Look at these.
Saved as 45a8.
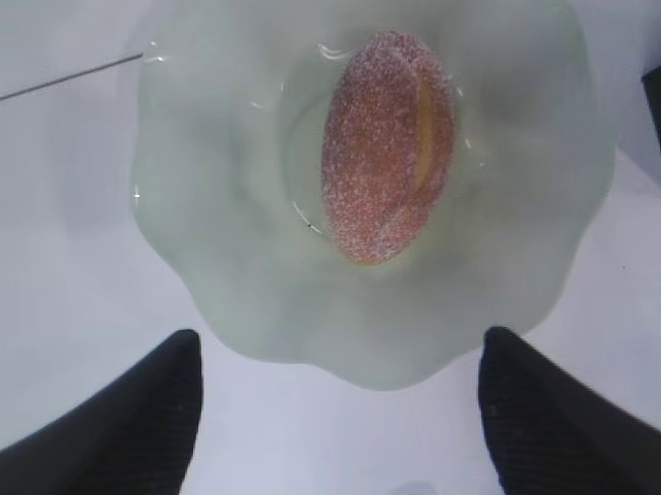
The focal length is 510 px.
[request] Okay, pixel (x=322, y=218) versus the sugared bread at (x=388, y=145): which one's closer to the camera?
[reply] The sugared bread at (x=388, y=145)
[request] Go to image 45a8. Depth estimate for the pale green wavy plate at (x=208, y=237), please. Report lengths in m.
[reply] 0.248 m
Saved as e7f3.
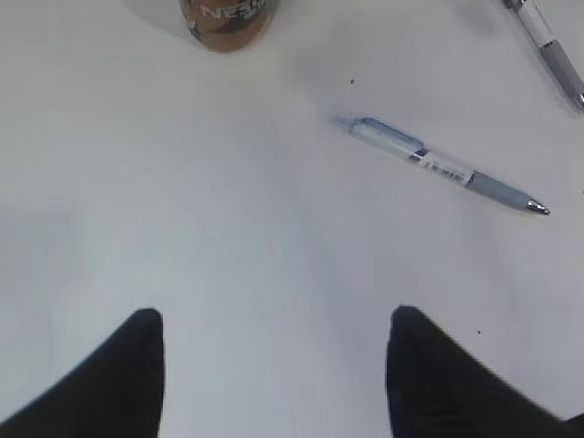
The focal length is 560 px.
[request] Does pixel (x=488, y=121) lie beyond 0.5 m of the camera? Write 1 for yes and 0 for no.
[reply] 0
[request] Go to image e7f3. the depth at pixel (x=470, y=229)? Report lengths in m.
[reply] 0.370 m
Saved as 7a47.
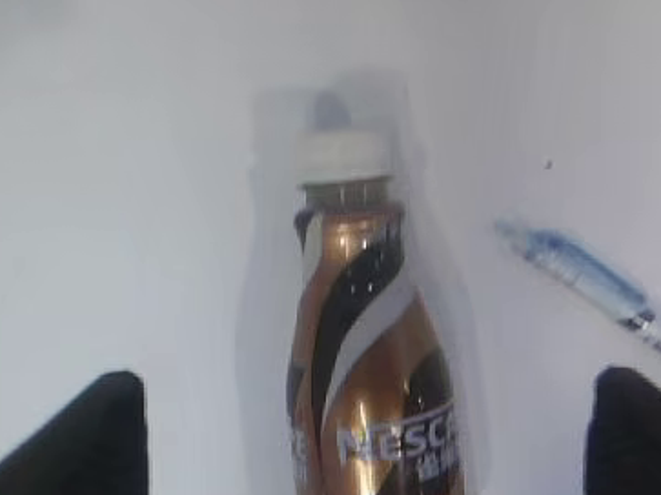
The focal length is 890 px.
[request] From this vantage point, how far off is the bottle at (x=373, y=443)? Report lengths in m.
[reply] 0.284 m
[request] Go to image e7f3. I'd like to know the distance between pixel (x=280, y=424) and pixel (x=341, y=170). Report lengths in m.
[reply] 0.166 m
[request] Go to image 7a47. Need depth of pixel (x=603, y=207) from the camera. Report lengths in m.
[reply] 0.335 m
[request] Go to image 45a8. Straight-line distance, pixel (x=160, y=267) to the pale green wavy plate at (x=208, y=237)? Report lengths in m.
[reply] 0.057 m
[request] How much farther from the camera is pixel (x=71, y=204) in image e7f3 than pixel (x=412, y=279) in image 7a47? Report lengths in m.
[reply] 0.052 m
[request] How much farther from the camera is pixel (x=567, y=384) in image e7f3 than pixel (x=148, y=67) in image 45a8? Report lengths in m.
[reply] 0.129 m
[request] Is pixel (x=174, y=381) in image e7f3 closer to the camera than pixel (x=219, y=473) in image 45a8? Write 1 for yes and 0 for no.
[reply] 0
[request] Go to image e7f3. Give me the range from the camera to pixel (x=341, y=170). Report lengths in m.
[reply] 0.369 m
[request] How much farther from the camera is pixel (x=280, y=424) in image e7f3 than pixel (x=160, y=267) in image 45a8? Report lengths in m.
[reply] 0.065 m
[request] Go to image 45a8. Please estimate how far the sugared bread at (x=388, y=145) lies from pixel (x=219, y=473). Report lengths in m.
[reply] 0.204 m
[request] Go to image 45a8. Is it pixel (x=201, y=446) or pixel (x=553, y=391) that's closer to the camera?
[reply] Pixel (x=553, y=391)
